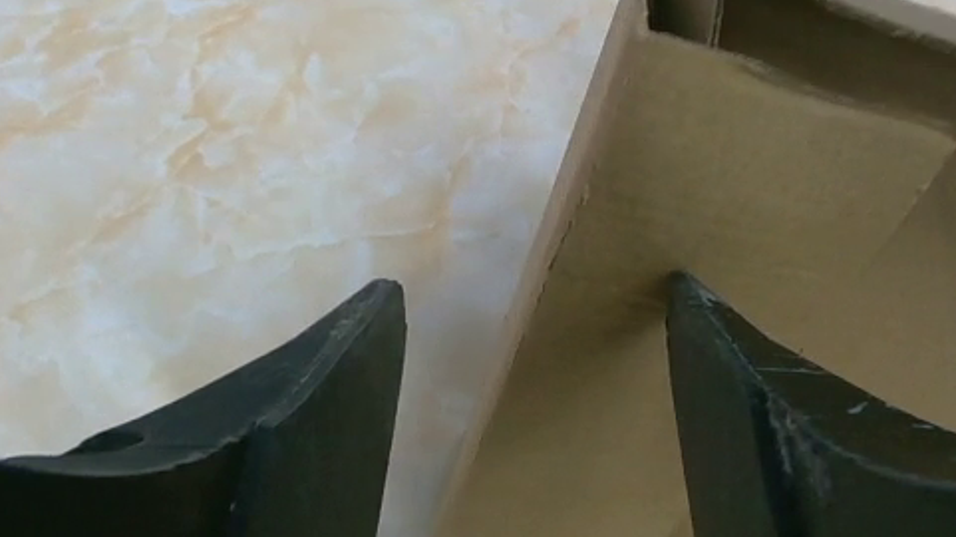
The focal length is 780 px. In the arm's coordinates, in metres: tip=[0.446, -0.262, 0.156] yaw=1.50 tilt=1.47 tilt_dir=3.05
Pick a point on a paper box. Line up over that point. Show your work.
Paper box: at (911, 185)
Going straight down, the gripper lands at: (531, 298)
Gap right in the image ≈ 0.060 m
Gap up in the image ≈ 0.010 m
Image right, in the arm's axes = (cos(yaw), sin(yaw)) = (cos(1.50), sin(1.50)) = (0.071, 0.997)
Image up, in the arm's axes = (-sin(yaw), cos(yaw)) = (-0.997, 0.071)
Move = gap right × image right + gap up × image up = 0.060 × (0.071, 0.997) + 0.010 × (-0.997, 0.071) = (-0.006, 0.061) m
Goal = tip + move = (0.446, -0.262) + (-0.006, 0.061) = (0.440, -0.201) m
Distance to move = √((-0.006)² + 0.061²) = 0.061 m
Lined up before the move (within 0.02 m)? 0.061 ≥ 0.02, so no
